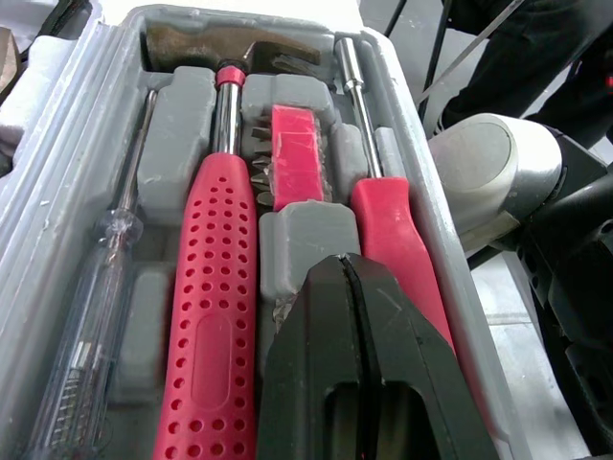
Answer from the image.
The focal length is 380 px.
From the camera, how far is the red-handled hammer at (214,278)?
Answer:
Approx. 9.5 cm.
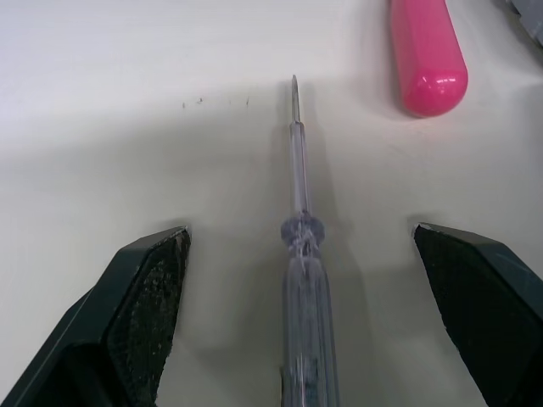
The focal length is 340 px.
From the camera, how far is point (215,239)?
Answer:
Approx. 10.4 cm.
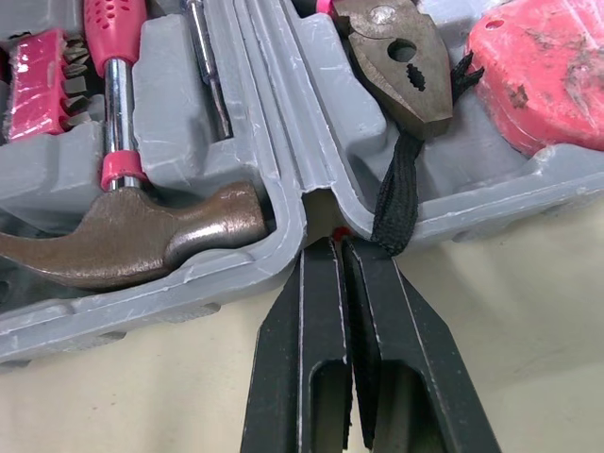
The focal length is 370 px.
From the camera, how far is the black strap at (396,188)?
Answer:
Approx. 9.0 cm.
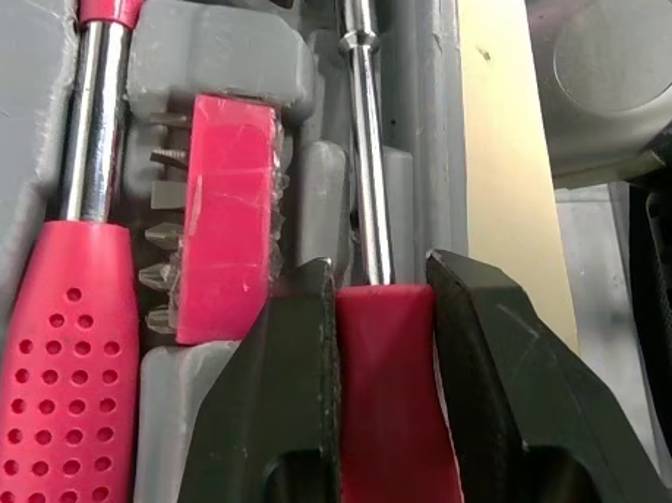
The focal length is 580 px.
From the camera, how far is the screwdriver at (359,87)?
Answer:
Approx. 11.5 cm.
